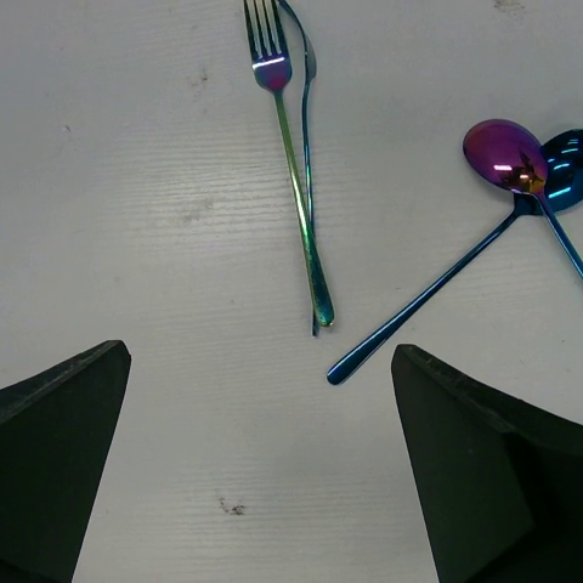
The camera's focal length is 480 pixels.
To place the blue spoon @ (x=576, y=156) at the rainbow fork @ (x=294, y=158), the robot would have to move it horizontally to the left in the image.
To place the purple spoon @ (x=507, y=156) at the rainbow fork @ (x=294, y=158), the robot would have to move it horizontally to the left in the image.
